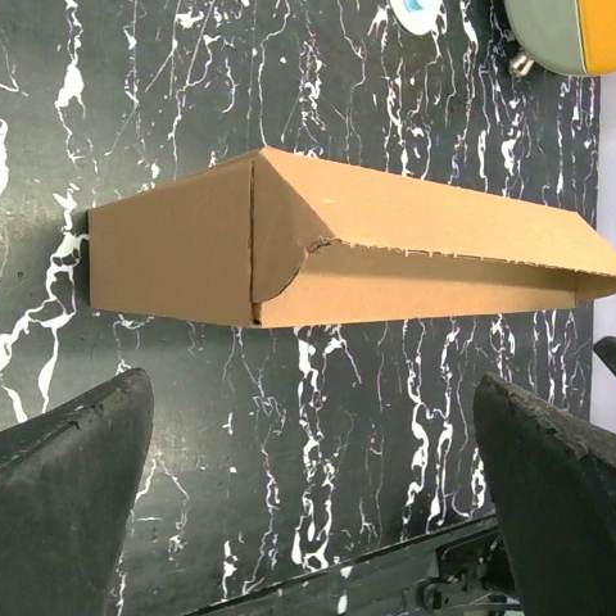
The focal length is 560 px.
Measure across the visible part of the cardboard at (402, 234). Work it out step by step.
Actual span ~ 30.2 cm
Endpoints: (91, 240), (594, 231)
Span in the image = sqrt((594 - 91)**2 + (240 - 231)**2) = 503 px
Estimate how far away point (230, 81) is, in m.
0.40
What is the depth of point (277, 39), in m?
0.43
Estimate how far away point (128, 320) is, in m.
0.36
